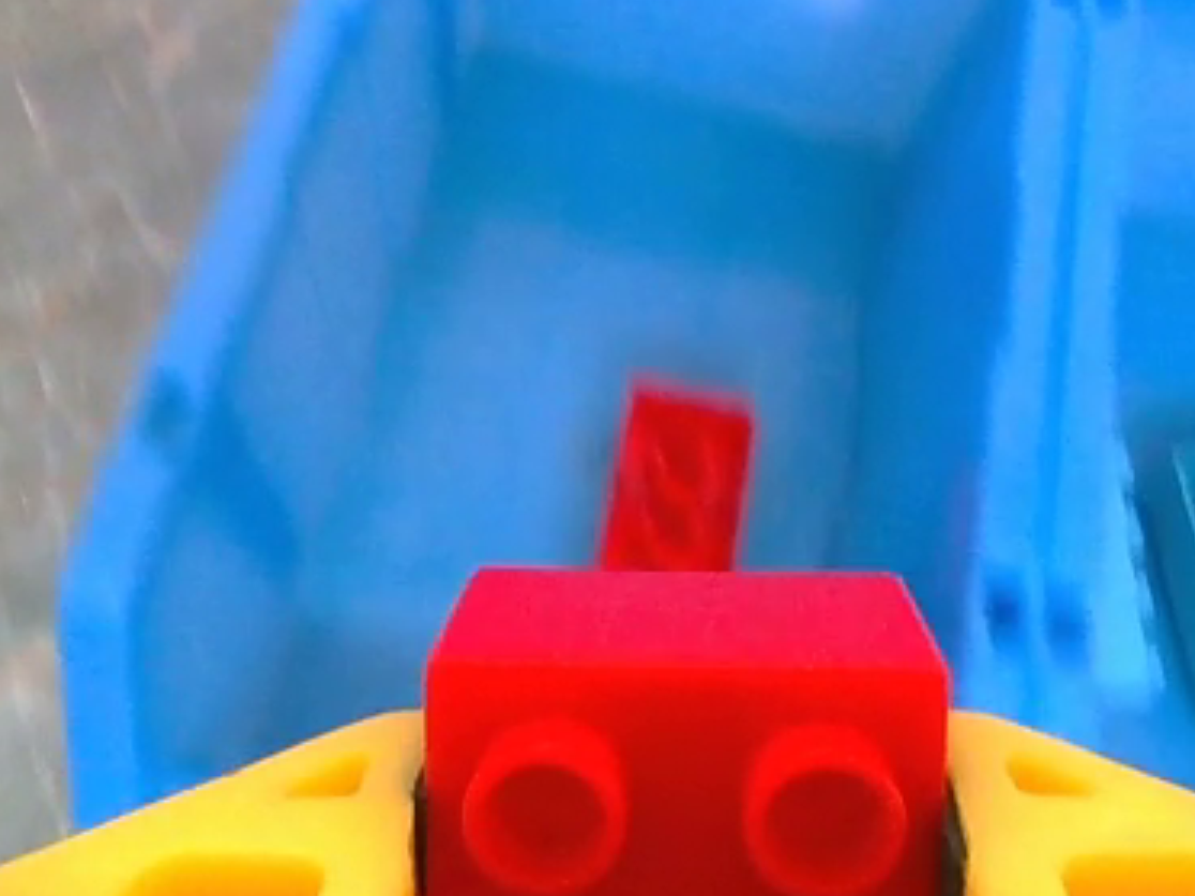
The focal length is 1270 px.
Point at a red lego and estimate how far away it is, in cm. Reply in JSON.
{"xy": [689, 765], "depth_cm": 7.1}
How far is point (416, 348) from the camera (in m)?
0.326
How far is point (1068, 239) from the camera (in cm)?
23.7
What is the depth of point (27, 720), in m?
0.283
